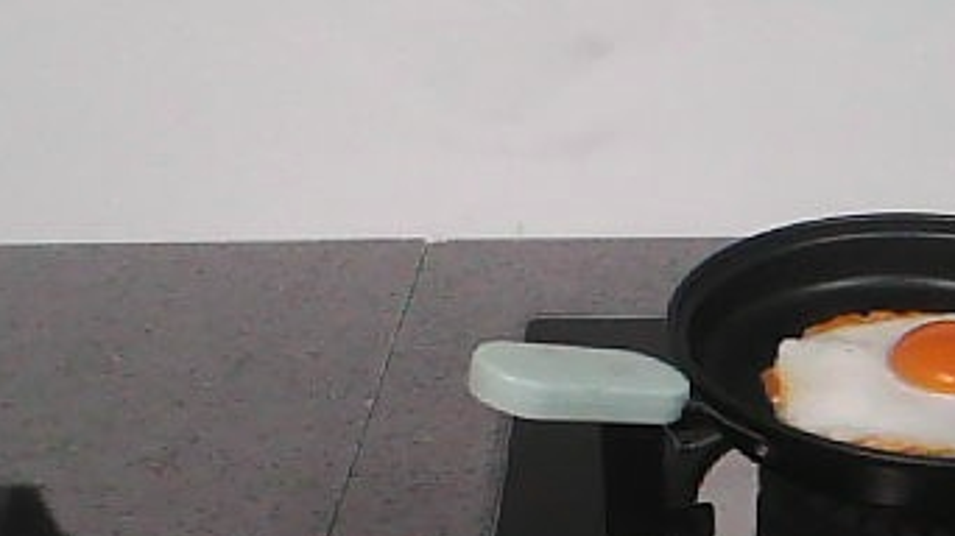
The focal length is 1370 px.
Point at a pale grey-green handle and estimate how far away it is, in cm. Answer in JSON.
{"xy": [529, 381], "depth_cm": 35.4}
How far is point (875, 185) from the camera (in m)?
0.71
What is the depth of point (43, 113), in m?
0.71
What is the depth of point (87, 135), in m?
0.71
